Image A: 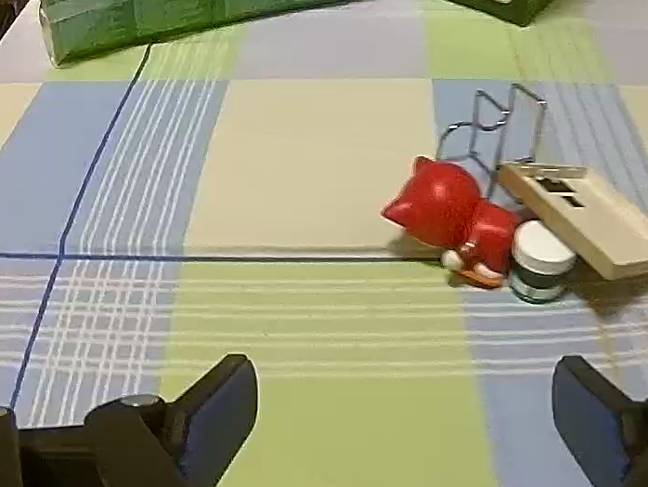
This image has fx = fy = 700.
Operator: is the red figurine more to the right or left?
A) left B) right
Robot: B)
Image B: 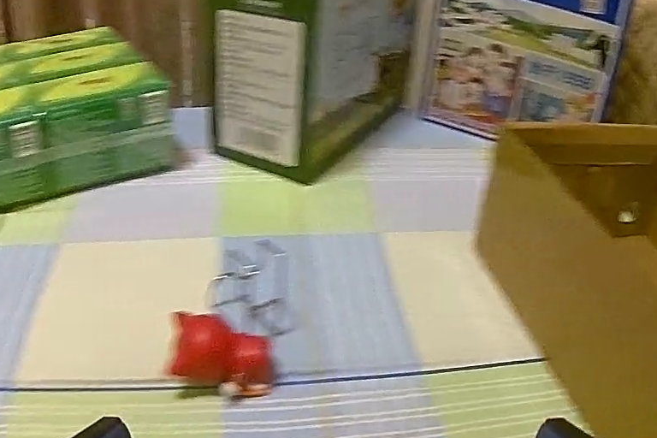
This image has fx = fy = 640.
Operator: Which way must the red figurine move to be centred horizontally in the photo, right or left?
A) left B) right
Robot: B)
